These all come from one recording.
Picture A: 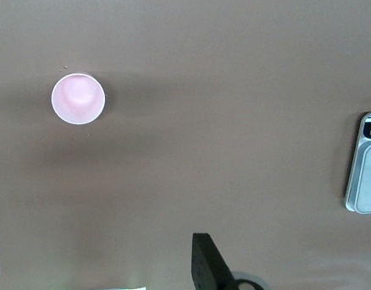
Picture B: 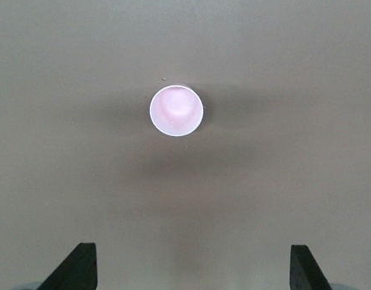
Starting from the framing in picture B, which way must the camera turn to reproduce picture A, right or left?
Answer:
Right
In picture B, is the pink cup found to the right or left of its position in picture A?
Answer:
Right
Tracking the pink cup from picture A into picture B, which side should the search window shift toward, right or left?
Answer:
Right
